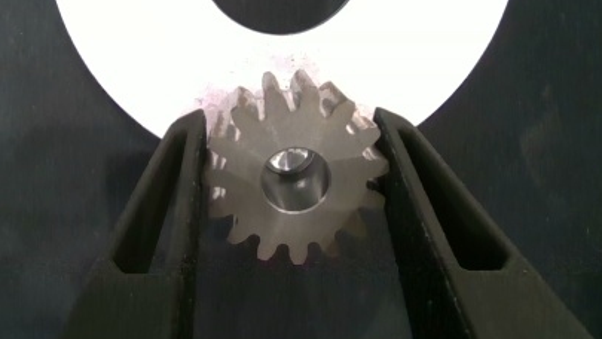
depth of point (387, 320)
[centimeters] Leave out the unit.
18.8
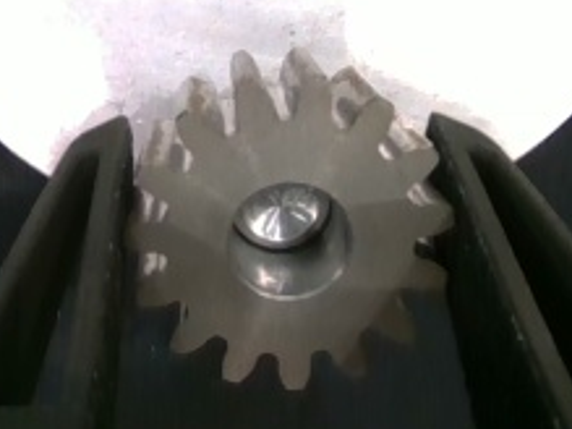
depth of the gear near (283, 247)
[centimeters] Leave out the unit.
11.7
